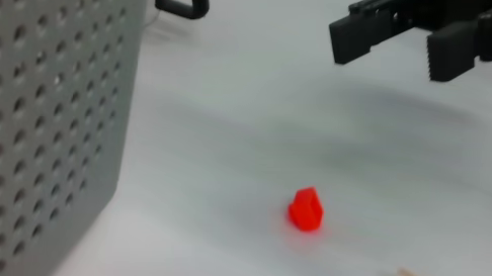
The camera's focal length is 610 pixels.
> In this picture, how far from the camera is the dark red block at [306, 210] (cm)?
30.0 centimetres
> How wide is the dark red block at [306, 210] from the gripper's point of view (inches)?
0.7 inches
